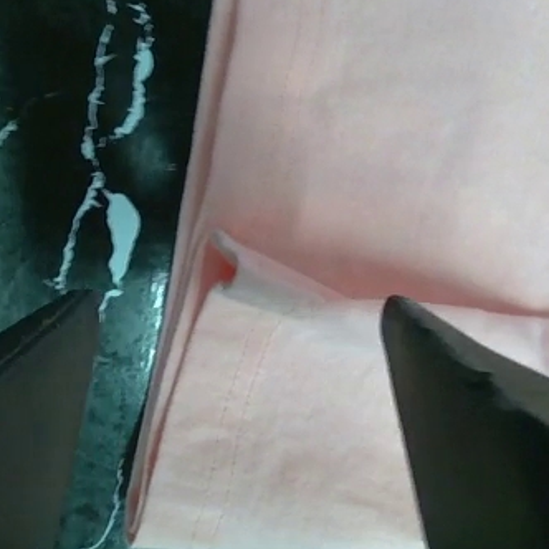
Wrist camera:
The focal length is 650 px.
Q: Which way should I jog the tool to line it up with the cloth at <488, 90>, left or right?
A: right
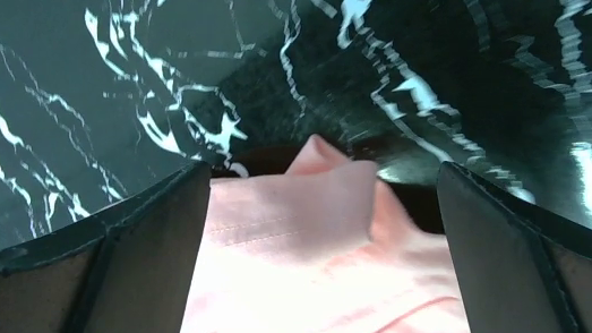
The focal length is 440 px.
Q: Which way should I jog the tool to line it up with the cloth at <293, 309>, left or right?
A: left
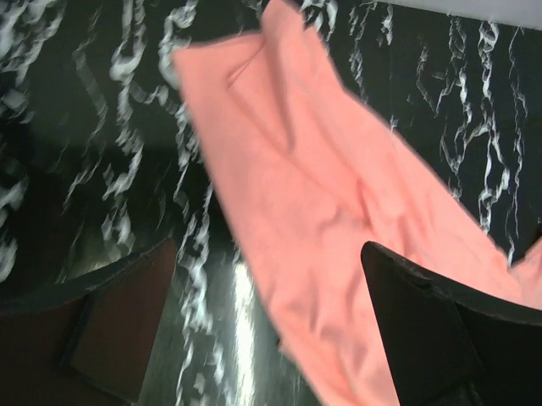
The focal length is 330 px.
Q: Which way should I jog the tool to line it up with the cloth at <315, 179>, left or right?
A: right
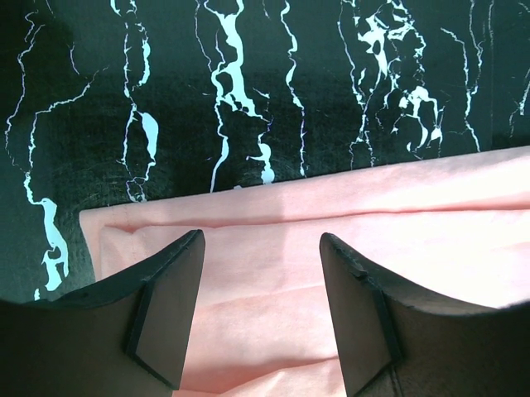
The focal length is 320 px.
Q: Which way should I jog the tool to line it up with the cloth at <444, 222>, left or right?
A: right
